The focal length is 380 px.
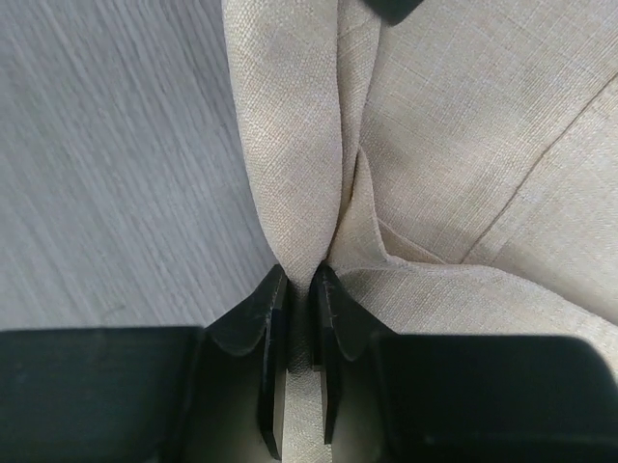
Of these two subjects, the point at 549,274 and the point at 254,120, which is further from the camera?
the point at 549,274

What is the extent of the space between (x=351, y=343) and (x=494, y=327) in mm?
107

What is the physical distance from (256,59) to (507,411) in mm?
110

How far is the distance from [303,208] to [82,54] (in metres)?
0.098

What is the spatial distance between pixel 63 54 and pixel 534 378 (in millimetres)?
167

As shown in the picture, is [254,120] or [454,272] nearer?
[254,120]

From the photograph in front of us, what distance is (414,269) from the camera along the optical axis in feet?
0.481

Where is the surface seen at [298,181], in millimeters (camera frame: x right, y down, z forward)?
(-4, -16, 123)

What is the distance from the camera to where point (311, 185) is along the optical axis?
12.5 centimetres

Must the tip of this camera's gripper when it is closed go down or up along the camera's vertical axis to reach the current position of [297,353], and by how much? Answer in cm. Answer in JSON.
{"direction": "down", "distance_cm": 2.6}

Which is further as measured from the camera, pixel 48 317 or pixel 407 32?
pixel 48 317

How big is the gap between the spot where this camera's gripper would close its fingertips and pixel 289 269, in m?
0.020

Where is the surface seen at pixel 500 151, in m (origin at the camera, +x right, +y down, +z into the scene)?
(0.070, -0.029, 0.138)

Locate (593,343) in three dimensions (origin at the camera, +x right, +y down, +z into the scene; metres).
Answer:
(0.116, 0.046, 0.154)

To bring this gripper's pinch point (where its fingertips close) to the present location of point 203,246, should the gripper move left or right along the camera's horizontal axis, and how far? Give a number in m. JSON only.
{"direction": "left", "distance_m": 0.040}

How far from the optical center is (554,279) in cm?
15.1

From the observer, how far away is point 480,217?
0.143 meters

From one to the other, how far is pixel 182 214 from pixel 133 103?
4.5 centimetres

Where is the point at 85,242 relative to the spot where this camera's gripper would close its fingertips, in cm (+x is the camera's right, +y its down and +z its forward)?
(-8.8, -1.3, 0.3)

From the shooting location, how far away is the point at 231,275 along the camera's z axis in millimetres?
155

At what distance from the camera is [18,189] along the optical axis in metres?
0.147

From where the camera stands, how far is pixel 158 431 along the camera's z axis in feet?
0.102

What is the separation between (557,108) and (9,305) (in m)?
0.232

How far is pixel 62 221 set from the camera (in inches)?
5.90

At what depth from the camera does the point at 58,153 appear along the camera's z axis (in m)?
0.143
